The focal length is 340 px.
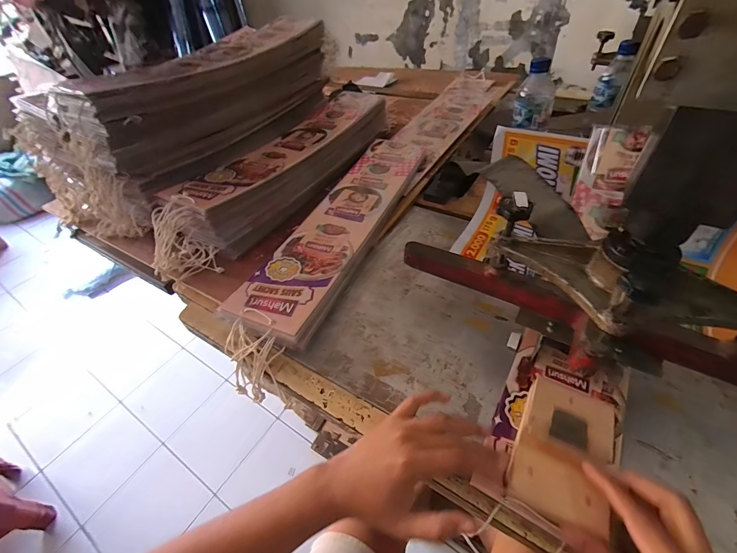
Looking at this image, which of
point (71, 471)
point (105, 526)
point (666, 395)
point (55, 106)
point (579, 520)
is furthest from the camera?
point (71, 471)

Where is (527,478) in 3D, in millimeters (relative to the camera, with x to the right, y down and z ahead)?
(146, 185, 310)

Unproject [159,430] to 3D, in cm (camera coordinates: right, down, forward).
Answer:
(-98.0, 72.1, 158.2)

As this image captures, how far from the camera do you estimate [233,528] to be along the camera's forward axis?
319mm

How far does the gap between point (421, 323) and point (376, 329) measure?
0.066 meters

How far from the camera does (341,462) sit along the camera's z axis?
13.55 inches

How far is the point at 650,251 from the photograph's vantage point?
0.304 meters

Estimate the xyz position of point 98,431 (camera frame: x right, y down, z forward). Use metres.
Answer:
(-1.141, 0.656, 1.427)

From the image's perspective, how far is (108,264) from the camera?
2.076 metres

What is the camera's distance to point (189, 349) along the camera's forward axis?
1.671m

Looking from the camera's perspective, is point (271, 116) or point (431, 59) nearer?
point (271, 116)

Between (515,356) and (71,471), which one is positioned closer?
(515,356)

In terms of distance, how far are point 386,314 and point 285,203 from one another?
11.96 inches

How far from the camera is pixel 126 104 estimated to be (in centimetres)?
51.5

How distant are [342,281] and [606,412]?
361mm

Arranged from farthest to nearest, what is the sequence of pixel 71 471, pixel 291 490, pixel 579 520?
pixel 71 471 → pixel 291 490 → pixel 579 520

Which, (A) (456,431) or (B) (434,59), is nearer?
(A) (456,431)

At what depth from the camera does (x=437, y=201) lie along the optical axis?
0.692m

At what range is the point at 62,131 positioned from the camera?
552 millimetres

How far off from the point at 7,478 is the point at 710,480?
195.5 centimetres

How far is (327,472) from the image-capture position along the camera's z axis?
340 mm

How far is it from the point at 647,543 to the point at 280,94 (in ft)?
2.954

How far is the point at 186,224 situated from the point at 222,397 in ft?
3.340
